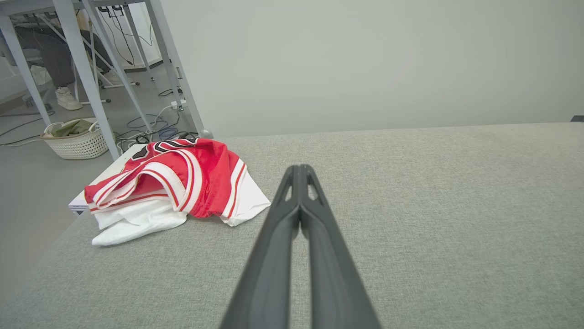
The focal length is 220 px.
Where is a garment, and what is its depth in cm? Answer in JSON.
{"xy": [178, 192], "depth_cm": 27.8}
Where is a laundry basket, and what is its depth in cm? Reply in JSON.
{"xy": [75, 137], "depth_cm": 104.5}
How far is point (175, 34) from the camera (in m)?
0.59
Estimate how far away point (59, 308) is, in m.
0.22
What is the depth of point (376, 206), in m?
0.28
